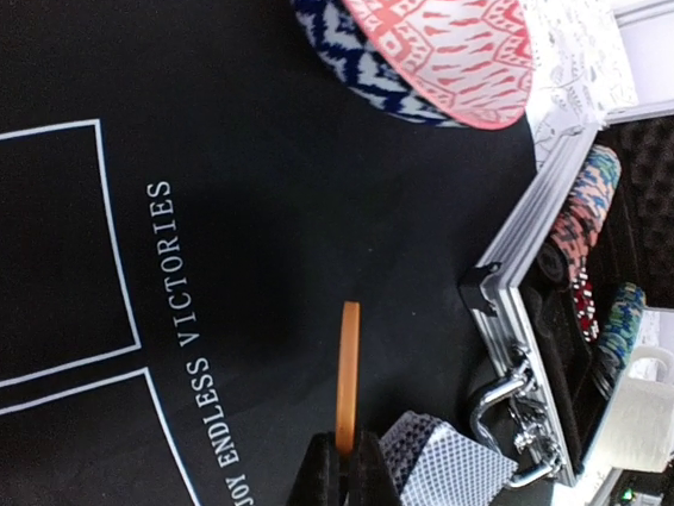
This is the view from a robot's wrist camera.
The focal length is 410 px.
Measured from the camera, pixel x=387, y=319 sits behind pixel x=235, y=416 by 1.6 inches.
Along the camera's viewing axis, pixel x=137, y=410 is 4.3 inches out.
Pixel x=249, y=10 sits 5.2 inches from the camera.
Measured from the camera, pixel x=161, y=107 is 4.6 inches away.
From the lens, pixel x=567, y=152 is about 9.9 inches away.
From the lens, pixel x=544, y=160 is about 10.4 inches away.
